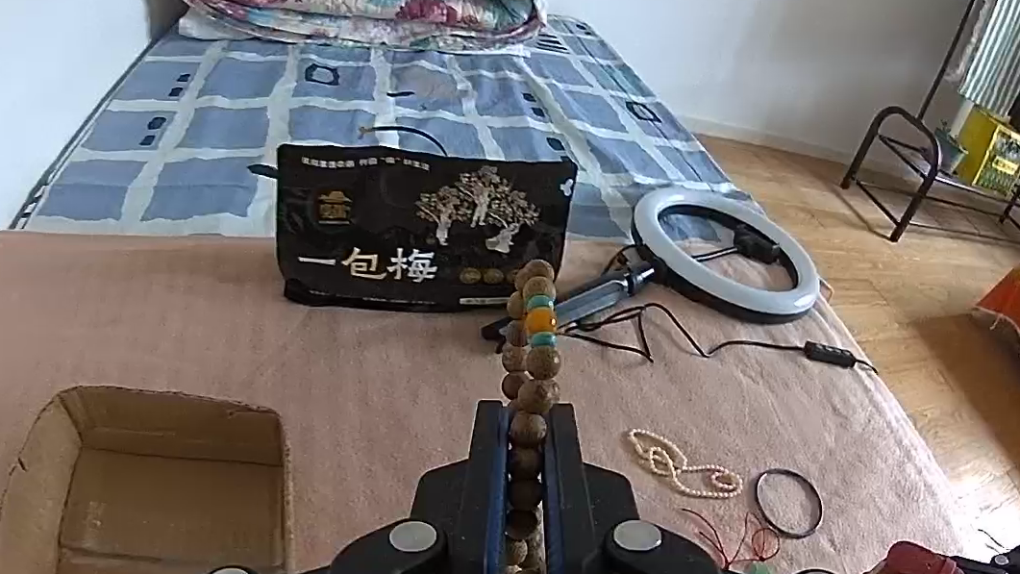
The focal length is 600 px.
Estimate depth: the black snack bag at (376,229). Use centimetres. Approx. 45.8cm
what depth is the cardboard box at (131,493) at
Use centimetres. Approx. 30.5cm
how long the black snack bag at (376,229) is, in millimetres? Approx. 233mm
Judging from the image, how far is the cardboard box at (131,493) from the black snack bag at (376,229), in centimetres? Approx. 27.3cm
